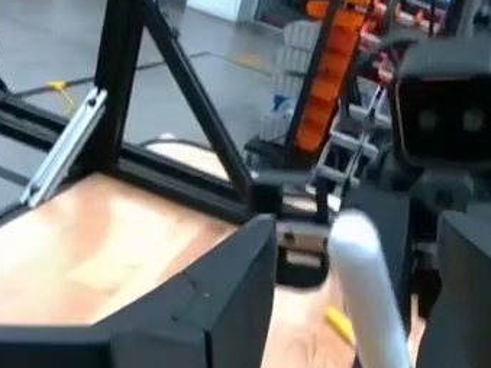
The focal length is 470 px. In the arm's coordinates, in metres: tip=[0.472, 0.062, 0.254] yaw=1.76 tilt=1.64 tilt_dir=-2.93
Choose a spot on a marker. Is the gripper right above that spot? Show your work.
Marker: at (355, 249)
Going straight down, the gripper lands at: (352, 231)
Error right in the image ≈ 0.001 m
Error up in the image ≈ -0.004 m
Image right, in the arm's axes = (cos(yaw), sin(yaw)) = (cos(1.76), sin(1.76)) = (-0.188, 0.982)
Image up, in the arm's axes = (-sin(yaw), cos(yaw)) = (-0.982, -0.188)
Move = error right * image right + error up * image up = 0.001 * (-0.188, 0.982) + (-0.004) * (-0.982, -0.188) = (0.004, 0.002) m
New position = tip + move = (0.472, 0.062) + (0.004, 0.002) = (0.476, 0.064) m
Distance to move = sqrt(0.004^2 + 0.002^2) = 0.004 m
Lined up (within 0.02 m)? 0.004 < 0.02, so yes
